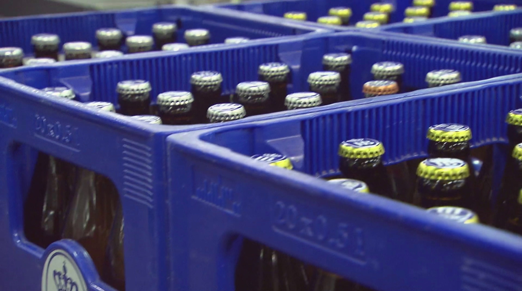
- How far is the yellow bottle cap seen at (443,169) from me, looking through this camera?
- Roughly 823 millimetres.
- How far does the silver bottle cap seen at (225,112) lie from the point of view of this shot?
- Roughly 969 millimetres.
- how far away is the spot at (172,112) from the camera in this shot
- Roughly 1036 millimetres.
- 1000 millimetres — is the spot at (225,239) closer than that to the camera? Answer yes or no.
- Yes.
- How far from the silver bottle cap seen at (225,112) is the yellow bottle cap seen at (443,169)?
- Roughly 223 millimetres.
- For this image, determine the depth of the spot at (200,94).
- Roughly 1134 millimetres.
